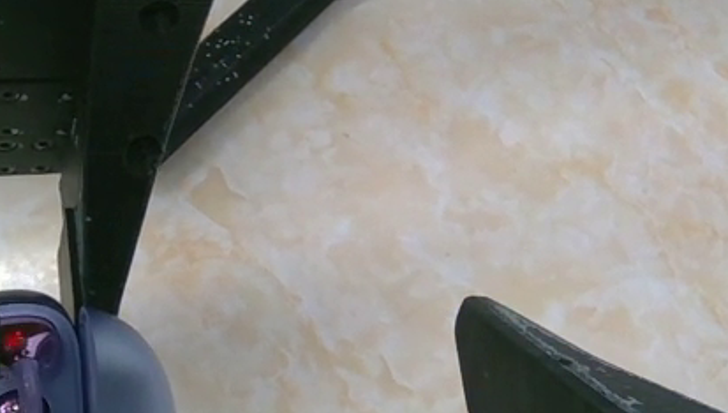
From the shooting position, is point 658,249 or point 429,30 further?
point 429,30

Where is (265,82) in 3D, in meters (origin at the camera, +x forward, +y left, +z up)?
(0.503, 0.067, 0.082)

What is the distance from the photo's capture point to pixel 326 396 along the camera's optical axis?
0.418 metres

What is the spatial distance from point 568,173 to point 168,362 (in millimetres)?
288

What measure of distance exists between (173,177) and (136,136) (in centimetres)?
31.0

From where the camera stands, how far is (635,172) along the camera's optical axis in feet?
1.773

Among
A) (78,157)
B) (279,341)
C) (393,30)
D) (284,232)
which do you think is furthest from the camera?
(393,30)

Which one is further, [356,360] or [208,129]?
[208,129]

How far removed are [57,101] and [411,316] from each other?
12.25 inches

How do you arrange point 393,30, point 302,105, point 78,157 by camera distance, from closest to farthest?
point 78,157, point 302,105, point 393,30

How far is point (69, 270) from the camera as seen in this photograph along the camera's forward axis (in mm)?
167

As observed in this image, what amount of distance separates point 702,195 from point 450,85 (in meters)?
0.181

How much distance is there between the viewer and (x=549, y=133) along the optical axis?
21.20 inches

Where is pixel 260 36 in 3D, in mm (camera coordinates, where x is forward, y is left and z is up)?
(478, 67, 107)

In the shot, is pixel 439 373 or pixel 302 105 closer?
pixel 439 373

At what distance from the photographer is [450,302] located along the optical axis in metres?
0.462

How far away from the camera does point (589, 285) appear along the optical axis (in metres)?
0.491

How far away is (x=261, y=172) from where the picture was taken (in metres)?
0.472

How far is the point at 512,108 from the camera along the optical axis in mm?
541

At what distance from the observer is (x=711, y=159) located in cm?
56.0

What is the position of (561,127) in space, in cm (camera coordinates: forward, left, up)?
(54.3, -13.1, 5.3)

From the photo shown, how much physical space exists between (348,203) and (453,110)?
0.107 metres

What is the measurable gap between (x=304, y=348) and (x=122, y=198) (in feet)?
0.919
